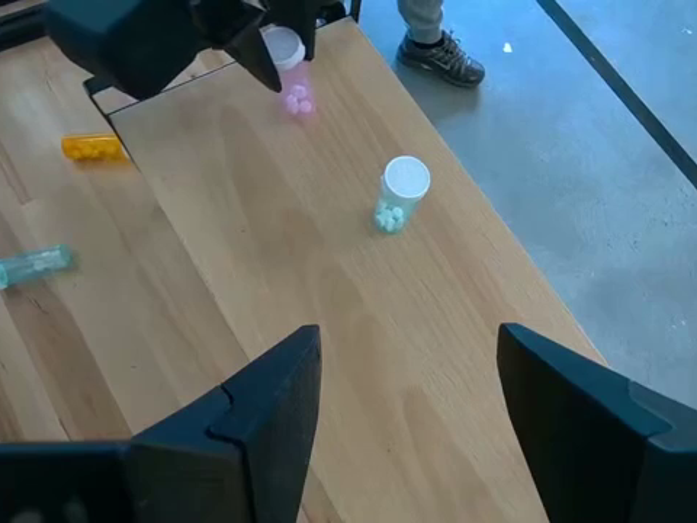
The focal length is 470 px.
**Question:** Is advancing the gripper 31 cm enough to take its fingertips past the pink bottle? Answer in JSON.
**Answer:** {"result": true}

**Question:** To line up with the gripper, should the pink bottle travel right or left across the picture? Answer in JSON.
**Answer:** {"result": "right"}

**Question:** In the camera image, is the white cap near [407, 176] up or down from the pink bottle? Answer in JSON.
**Answer:** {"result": "down"}

**Question:** To bring the pink bottle to the white cap near [407, 176], is the motion to the right or to the left in the image? Answer in JSON.
**Answer:** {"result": "right"}

